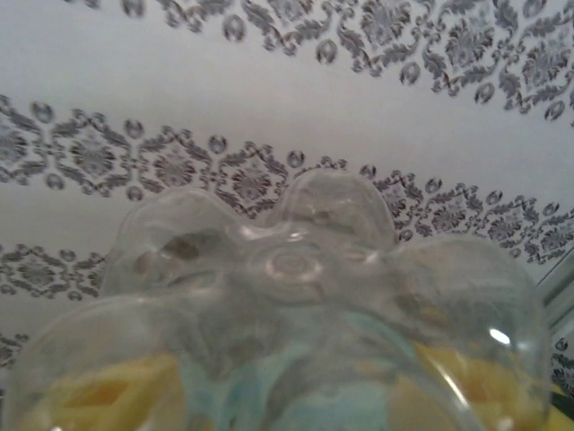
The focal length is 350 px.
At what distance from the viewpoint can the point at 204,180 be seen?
27.9 centimetres

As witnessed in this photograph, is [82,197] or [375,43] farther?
[82,197]

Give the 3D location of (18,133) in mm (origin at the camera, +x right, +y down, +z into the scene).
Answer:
(-189, -60, 245)

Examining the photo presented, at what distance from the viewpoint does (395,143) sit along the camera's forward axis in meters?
0.27

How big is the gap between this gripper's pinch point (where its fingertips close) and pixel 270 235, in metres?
0.13

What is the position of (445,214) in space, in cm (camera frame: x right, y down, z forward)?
(14.1, -0.5, 31.5)

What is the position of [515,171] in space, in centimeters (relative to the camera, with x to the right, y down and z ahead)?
(19.0, -3.9, 29.1)

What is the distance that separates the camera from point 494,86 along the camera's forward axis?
24.7 centimetres

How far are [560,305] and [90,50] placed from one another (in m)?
0.48

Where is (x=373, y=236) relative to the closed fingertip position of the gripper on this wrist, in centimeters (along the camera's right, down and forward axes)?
(5.5, -2.4, 13.3)

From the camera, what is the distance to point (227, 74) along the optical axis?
232 mm

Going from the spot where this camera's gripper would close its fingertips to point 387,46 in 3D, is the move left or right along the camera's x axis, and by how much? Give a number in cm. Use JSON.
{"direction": "right", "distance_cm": 6.4}

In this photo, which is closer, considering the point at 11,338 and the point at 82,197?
the point at 82,197

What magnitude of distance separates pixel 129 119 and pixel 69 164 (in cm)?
6.2

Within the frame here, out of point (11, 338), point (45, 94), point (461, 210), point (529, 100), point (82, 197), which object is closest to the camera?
point (45, 94)

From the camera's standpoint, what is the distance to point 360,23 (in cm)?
21.8

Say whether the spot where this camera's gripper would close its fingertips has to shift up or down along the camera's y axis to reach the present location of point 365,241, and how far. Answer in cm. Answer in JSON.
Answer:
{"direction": "up", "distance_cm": 2.1}

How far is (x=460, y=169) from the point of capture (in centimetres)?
28.7

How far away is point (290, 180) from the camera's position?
0.28m

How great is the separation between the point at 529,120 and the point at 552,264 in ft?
0.60

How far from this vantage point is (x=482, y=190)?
0.30 metres

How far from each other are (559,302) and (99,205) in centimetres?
45.8

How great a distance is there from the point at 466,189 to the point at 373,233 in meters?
0.13

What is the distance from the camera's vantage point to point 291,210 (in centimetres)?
21.2

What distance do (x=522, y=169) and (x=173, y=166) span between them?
283 mm

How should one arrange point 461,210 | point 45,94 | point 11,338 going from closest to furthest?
point 45,94, point 461,210, point 11,338
